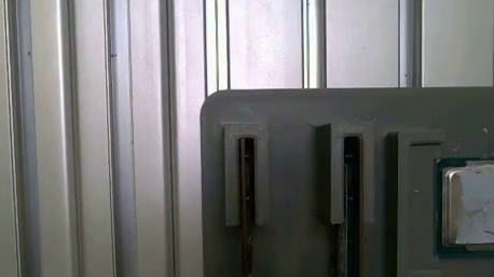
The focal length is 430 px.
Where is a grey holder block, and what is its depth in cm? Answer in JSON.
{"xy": [234, 132], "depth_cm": 14.7}
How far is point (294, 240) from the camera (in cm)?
16.8
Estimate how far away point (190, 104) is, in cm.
17.2
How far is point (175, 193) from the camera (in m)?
0.17
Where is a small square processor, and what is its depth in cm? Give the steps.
Position in the image: (483, 217)
Edge pixels: (484, 158), (484, 253)
Apparent size = 253 − 158 = 95 px
Physical size ≈ 3.6 cm
Distance from the camera = focal length × physical size ÷ apparent size = 430 × 3.6 ÷ 95 = 16.3 cm
